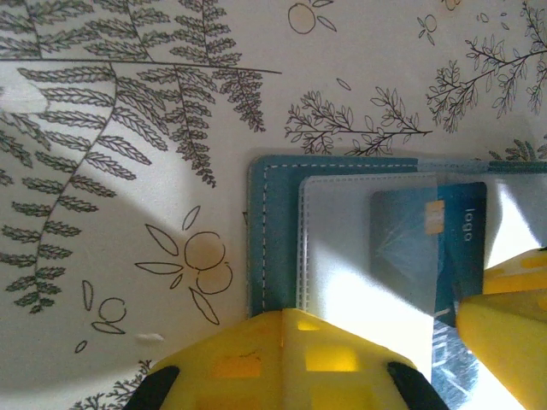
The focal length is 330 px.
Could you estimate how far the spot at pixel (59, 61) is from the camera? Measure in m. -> Around 0.065 metres.
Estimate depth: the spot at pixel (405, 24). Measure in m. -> Around 0.106 metres.
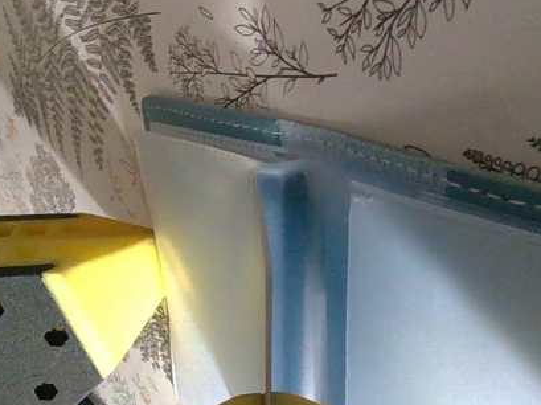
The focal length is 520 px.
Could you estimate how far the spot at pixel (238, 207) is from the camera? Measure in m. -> Around 0.126 metres.
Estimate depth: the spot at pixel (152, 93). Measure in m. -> Around 0.151 metres.
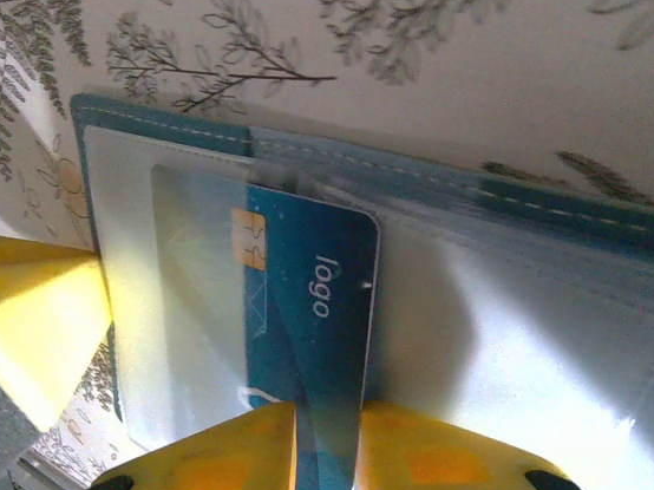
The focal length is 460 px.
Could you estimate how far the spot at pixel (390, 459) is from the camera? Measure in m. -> Around 0.067 metres.
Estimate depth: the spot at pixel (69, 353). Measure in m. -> Around 0.111 metres.
